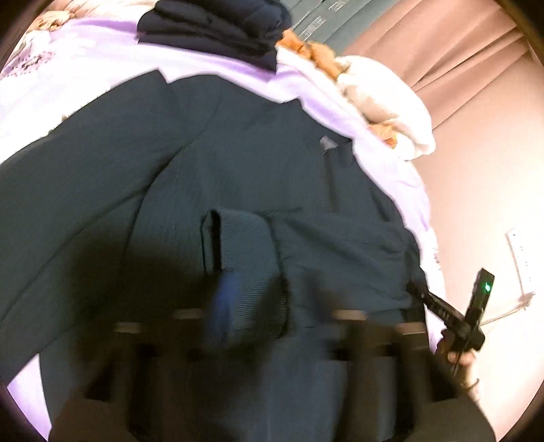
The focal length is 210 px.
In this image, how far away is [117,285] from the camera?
0.304ft

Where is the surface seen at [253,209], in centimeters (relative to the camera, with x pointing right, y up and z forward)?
(-1.6, 1.1, 18.3)

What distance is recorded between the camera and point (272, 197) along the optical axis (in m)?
0.204

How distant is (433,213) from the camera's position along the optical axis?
99.1 cm

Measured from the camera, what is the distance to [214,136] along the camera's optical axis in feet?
0.625

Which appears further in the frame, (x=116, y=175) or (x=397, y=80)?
(x=397, y=80)

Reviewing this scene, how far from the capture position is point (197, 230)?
13.9cm

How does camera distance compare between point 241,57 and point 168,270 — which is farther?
point 241,57

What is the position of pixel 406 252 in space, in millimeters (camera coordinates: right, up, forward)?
(259, -59, 340)

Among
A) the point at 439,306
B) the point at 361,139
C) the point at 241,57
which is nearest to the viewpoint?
the point at 439,306

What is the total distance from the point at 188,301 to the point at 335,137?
397 millimetres

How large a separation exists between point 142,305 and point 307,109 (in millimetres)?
472

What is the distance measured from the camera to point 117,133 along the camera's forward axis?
0.114 m

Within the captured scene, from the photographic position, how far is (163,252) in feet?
0.394

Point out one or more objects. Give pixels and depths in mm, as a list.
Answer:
- dark teal ribbed garment (211, 163): 173 mm

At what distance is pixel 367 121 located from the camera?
0.592 m

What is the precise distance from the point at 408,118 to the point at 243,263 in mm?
694

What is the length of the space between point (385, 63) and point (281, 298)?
1.337 m
